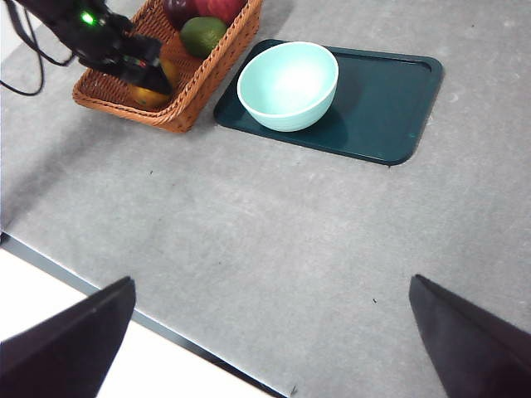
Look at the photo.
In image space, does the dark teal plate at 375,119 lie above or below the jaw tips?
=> Above
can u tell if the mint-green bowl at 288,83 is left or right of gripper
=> Right
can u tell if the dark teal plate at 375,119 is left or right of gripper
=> Right
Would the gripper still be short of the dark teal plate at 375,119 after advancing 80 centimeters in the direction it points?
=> No
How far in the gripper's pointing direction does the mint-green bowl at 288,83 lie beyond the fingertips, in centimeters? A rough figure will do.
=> 41 centimeters
